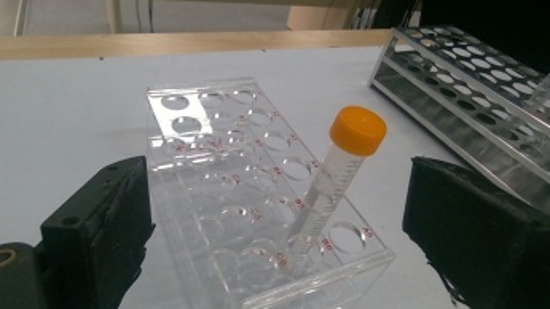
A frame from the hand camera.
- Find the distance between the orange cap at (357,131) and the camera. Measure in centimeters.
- Approx. 13.5 centimeters
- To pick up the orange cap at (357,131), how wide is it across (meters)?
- Approx. 0.020 meters
